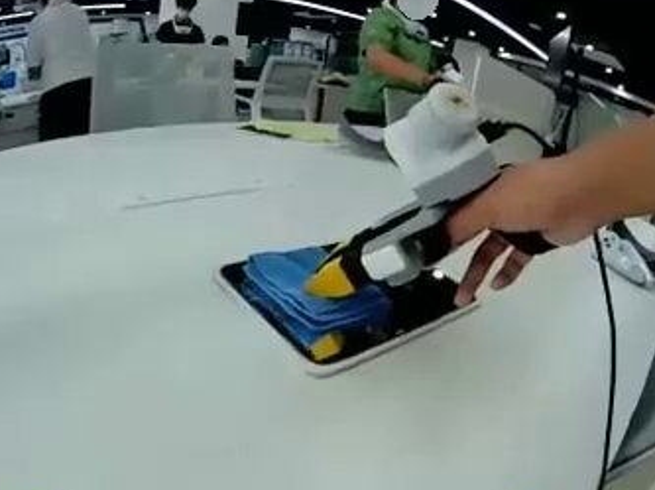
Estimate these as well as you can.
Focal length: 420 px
Operator: Depth estimate for the spot at pixel (x=219, y=164), please.
Robot: Roughly 77.1 centimetres.
Operator: Checking: how far is the spot at pixel (x=231, y=4) from my camera right now?
Robot: Roughly 522.0 centimetres.
Operator: What's the camera depth reading for the table at (x=134, y=376)?
Robot: Roughly 25.8 centimetres.
